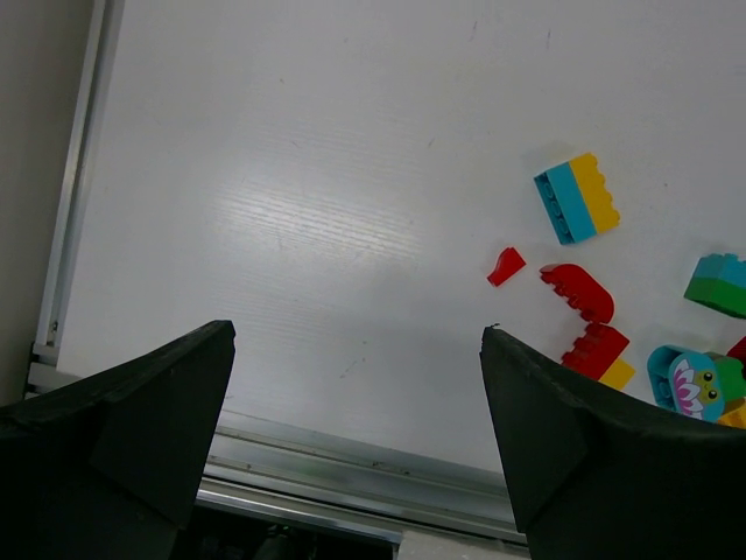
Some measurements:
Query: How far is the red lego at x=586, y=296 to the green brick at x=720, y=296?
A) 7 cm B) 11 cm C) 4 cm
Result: B
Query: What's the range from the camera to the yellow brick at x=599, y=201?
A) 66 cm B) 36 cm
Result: B
